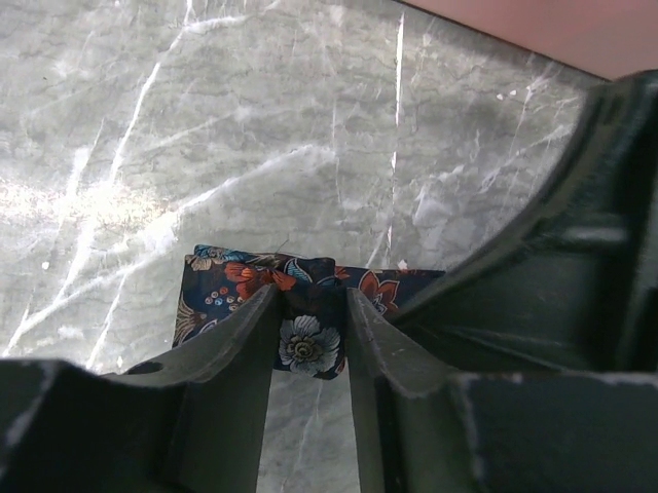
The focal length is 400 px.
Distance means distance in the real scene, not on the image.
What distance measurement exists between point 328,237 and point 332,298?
0.057 m

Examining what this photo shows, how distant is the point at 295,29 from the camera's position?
200 mm

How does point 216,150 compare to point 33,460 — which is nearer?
point 33,460

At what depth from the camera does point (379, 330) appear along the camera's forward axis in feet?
0.334

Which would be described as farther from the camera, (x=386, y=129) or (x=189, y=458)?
(x=386, y=129)

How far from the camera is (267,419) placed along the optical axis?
7.57 inches

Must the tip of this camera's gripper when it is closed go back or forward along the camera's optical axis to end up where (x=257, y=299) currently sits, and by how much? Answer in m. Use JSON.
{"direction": "back", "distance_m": 0.021}

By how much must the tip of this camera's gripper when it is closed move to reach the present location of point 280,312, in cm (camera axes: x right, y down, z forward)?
(-1.2, 0.6, 0.2)

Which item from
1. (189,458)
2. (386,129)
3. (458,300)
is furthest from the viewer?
(386,129)

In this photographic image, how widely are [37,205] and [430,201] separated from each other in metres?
0.186

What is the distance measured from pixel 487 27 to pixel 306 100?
11.7 cm

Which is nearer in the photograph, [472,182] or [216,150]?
[216,150]

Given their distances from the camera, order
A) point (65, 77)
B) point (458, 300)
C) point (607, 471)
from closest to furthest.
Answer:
point (607, 471) < point (458, 300) < point (65, 77)

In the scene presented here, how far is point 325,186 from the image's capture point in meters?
0.204

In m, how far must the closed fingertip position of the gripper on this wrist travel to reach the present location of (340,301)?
0.012

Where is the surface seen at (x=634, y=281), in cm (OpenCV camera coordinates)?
(7.2, 0.8, 9.3)

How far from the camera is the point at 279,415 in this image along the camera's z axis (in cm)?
19.4

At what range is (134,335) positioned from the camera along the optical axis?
174 mm

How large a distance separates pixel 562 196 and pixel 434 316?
5.3 centimetres

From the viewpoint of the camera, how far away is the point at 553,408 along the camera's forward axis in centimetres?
3.2

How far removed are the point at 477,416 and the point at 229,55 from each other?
197 mm

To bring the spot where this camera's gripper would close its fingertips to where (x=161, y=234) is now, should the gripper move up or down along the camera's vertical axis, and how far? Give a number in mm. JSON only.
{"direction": "up", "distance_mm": 24}

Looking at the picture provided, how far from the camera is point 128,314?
174mm

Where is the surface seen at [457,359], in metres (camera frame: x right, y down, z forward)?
(0.043, 0.037, 0.132)

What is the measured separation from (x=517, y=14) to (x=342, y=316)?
0.187 metres

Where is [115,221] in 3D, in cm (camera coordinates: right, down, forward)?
(-9.1, -1.2, 17.3)

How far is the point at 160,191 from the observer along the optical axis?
7.04 inches
